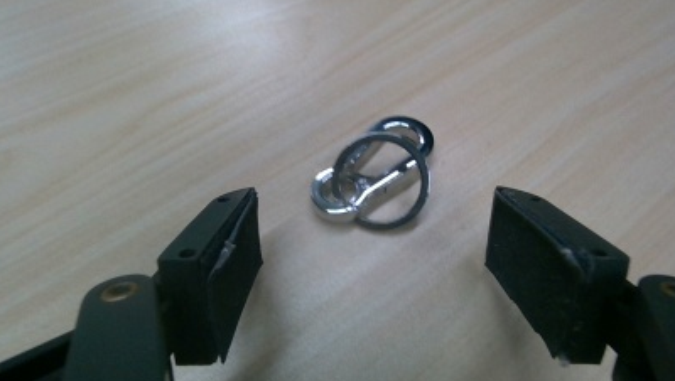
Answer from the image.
Please tell me whether pixel (498, 250) or pixel (525, 4) is farther from the camera.
pixel (525, 4)
Tell me the distance between pixel (363, 331) and pixel (559, 235). Roughly is fine.
about 6 cm
Depth estimate for pixel (448, 282), please. Roughly is fine.
about 11 cm
How far off is pixel (363, 331) from whoever took this picture? Roughly is fine.
about 10 cm
How distant is pixel (498, 250) from pixel (525, 4)? Roughly is fine.
about 14 cm
